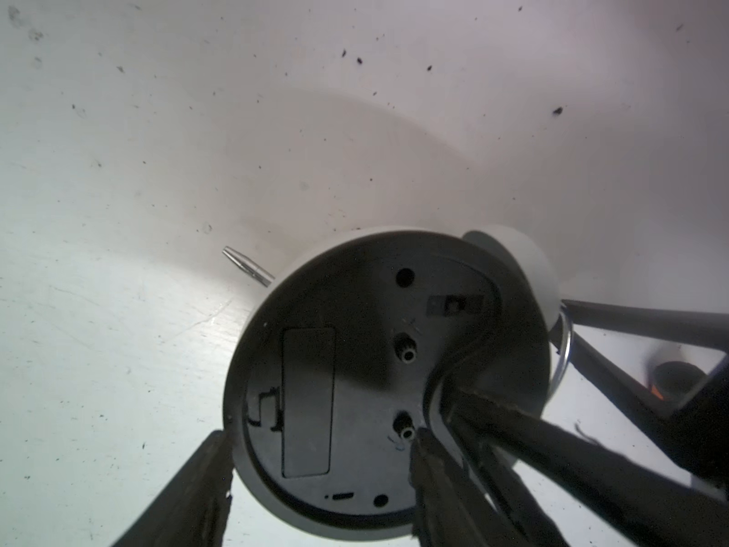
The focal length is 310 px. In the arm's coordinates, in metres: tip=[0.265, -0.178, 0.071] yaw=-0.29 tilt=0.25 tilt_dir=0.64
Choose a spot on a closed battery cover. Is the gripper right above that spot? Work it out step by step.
Closed battery cover: pixel (306, 402)
Going straight down, the gripper lands at: (319, 422)
Error right in the image ≈ -0.004 m
Error up in the image ≈ 0.007 m
Image right, in the arm's axes = (cos(yaw), sin(yaw)) = (cos(-0.29), sin(-0.29)) = (0.958, -0.286)
Image up, in the arm's axes = (-sin(yaw), cos(yaw)) = (0.286, 0.958)
Move = error right * image right + error up * image up = -0.004 * (0.958, -0.286) + 0.007 * (0.286, 0.958) = (-0.002, 0.008) m
New position = tip + move = (0.265, -0.178) + (-0.002, 0.008) = (0.263, -0.170) m
Length of the move = sqrt((-0.002)^2 + 0.008^2) = 0.008 m
Lined up (within 0.02 m)? 0.008 < 0.02, so yes
